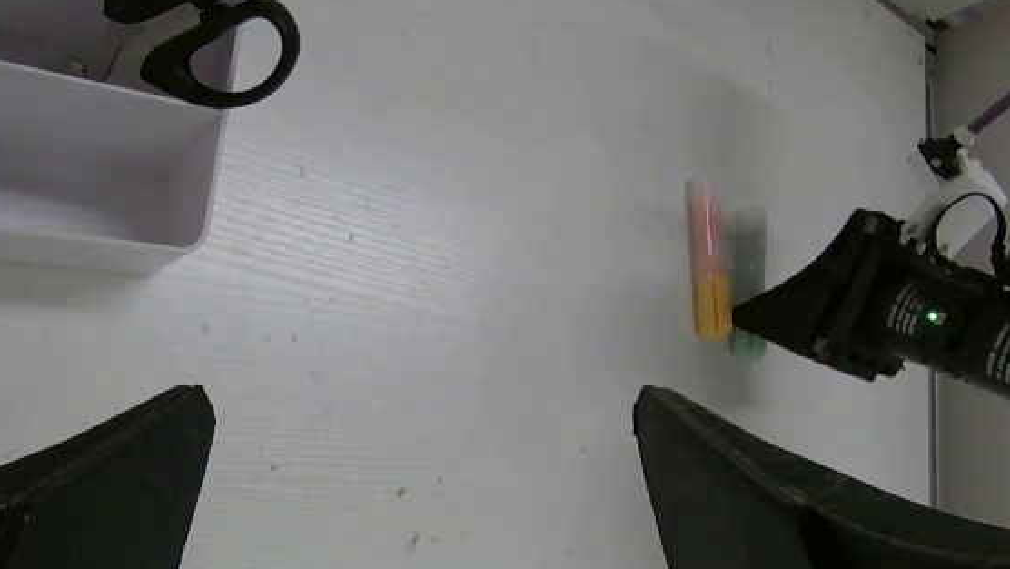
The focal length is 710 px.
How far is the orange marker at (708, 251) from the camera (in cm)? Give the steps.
True span ≈ 11.6 cm
Edges: (704, 183), (714, 339)
Apparent span = √((714 - 704)² + (339 - 183)²) = 156 px
Distance = focal length × true span / apparent span = 710 × 11.6 / 156 = 52.8 cm
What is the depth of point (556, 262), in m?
0.444
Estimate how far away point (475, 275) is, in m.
0.411
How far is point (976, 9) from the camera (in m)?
0.738
